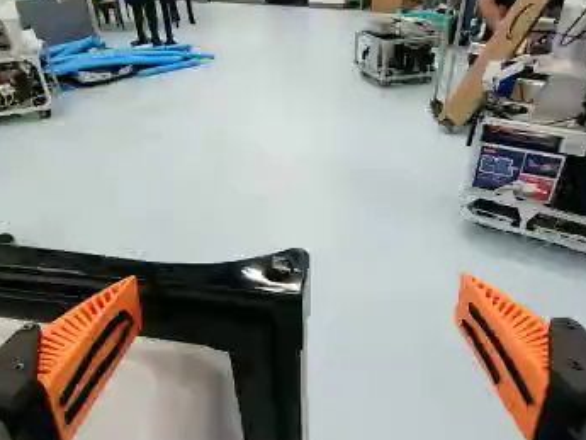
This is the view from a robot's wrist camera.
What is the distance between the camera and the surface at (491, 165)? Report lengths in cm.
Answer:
Roughly 139.7 centimeters.
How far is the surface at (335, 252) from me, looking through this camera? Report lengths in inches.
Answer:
I'd say 57.3 inches.
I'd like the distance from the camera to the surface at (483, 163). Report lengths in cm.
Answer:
It's about 140.7 centimeters away.
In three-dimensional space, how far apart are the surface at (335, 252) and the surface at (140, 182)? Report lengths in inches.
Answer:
Looks like 40.7 inches.
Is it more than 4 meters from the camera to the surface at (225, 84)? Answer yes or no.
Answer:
no
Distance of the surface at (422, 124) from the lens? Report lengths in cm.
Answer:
About 243.6 centimeters.
